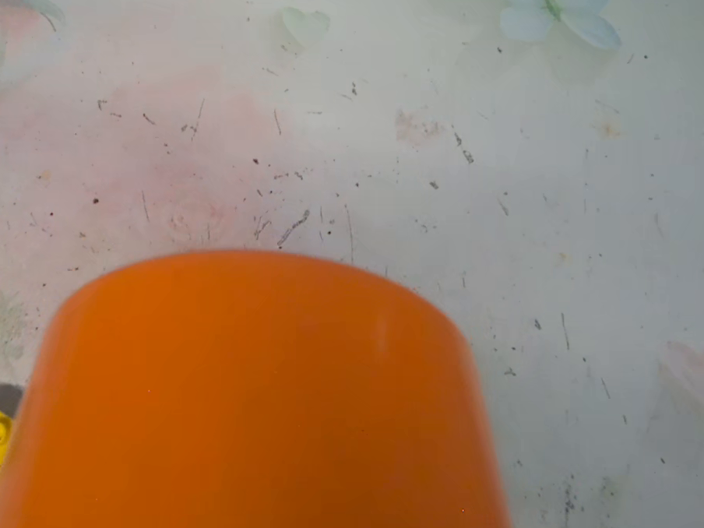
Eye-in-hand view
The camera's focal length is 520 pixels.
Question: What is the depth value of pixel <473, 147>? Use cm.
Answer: 36.2 centimeters

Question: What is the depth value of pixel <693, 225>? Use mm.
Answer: 384 millimeters

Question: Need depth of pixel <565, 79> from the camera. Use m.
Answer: 0.408 meters

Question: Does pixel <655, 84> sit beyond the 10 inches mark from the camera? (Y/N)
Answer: Y

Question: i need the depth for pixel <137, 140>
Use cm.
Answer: 29.5 centimeters

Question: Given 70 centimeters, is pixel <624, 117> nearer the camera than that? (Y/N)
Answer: Y

